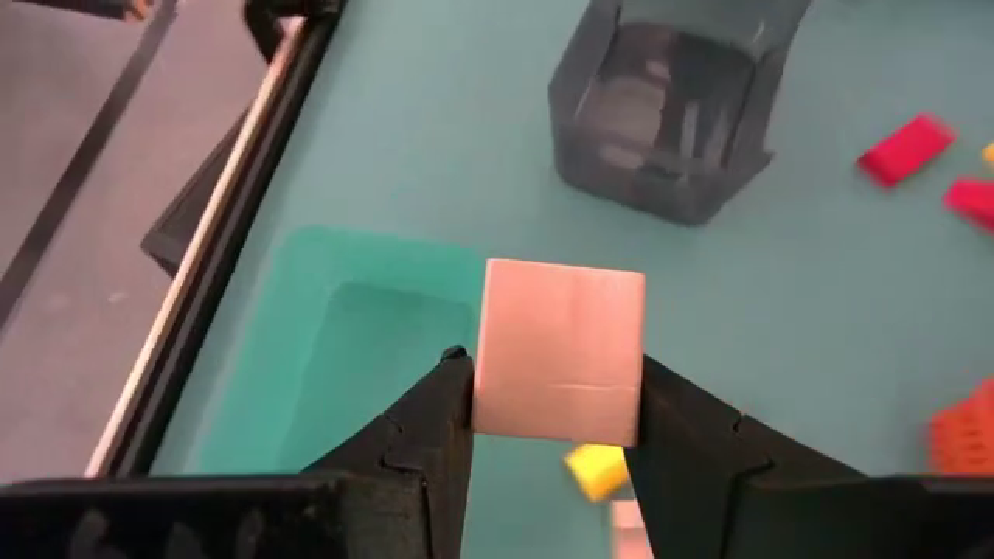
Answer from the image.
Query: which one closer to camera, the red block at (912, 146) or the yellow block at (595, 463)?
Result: The yellow block.
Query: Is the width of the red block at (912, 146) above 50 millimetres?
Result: No.
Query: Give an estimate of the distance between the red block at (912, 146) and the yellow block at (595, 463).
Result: Approximately 32.8 centimetres.
